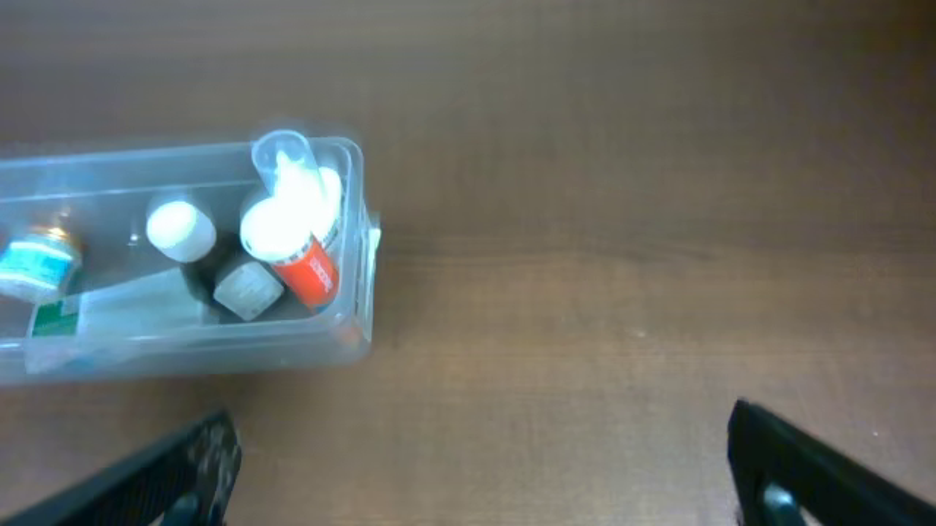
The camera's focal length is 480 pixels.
[INFO] distance, fingertips to the white cap near (180, 227): 9 in
